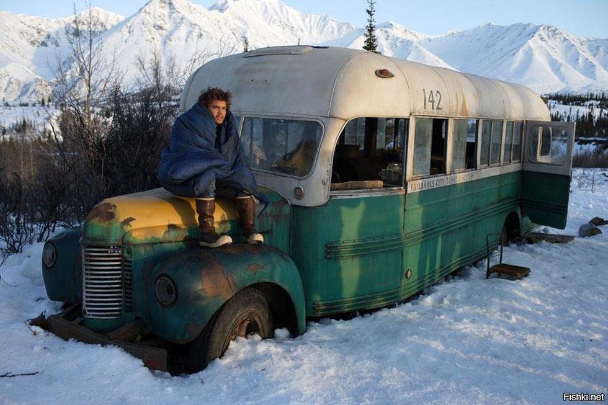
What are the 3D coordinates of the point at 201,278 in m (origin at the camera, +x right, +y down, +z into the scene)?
(-0.72, 0.53, 3.68)

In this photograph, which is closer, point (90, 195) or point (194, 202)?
point (194, 202)

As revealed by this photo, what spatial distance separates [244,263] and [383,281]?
1.80 m

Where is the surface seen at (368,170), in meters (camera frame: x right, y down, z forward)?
(0.72, -0.36, 5.88)

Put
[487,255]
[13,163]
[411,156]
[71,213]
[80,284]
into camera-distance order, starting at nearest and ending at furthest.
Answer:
[80,284]
[411,156]
[487,255]
[71,213]
[13,163]

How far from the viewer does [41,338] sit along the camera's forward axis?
3.97 meters

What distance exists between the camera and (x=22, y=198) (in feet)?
28.8

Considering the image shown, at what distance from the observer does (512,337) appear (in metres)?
4.89

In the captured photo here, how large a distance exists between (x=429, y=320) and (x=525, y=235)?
15.0ft

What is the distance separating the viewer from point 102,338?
3750mm

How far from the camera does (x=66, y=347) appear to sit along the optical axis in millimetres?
3811

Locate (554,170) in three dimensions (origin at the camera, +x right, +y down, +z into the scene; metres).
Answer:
(3.84, -0.49, 8.05)

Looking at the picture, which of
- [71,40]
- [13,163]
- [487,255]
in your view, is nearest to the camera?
[487,255]

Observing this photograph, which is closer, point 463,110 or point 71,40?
point 463,110

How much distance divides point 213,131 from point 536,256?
585 centimetres

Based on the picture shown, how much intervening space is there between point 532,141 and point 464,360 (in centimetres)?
504

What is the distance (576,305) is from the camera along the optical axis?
5875 millimetres

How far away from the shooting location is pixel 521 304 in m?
5.79

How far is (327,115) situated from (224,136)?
923mm

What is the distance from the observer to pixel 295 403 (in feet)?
11.5

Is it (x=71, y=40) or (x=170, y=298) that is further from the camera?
(x=71, y=40)

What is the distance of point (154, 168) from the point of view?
9.55 meters

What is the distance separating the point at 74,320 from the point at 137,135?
6.58m
